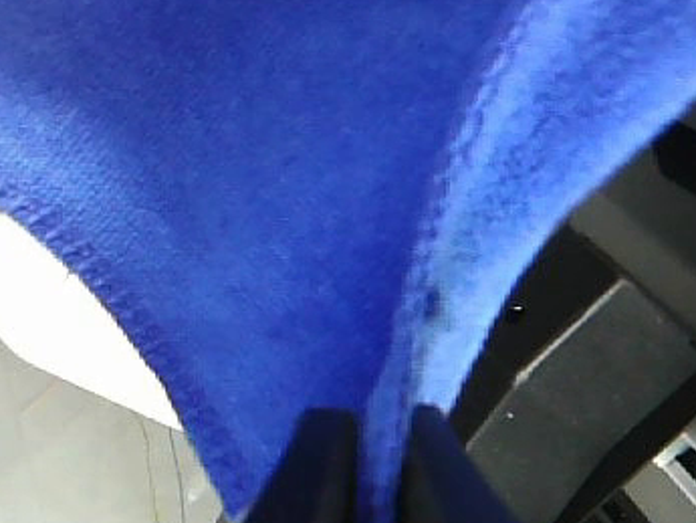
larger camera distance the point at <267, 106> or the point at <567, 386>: the point at <567, 386>
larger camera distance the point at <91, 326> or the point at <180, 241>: the point at <91, 326>
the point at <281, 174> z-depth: 15 centimeters
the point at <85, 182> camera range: 15 centimeters
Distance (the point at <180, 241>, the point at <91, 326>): 29 centimeters
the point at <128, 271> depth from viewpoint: 15 centimeters
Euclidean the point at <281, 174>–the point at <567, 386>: 18 centimeters
